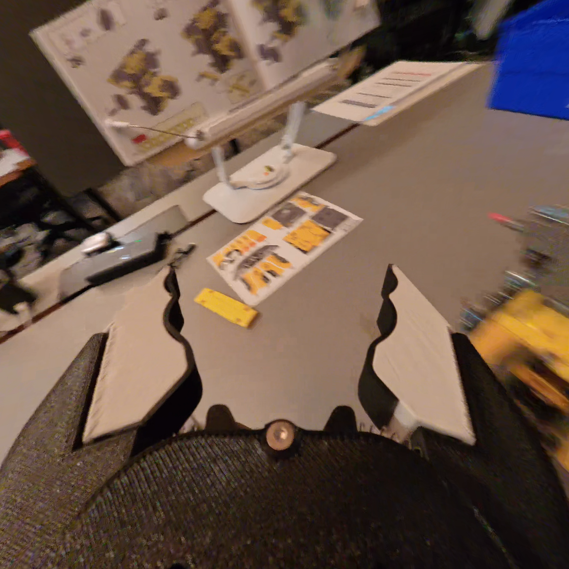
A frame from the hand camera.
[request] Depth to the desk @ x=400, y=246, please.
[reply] About 11.1in.
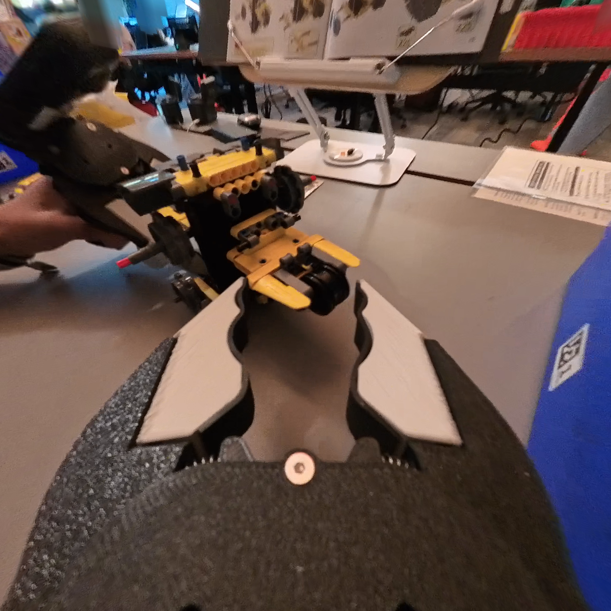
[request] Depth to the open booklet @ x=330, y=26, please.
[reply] About 11.9in.
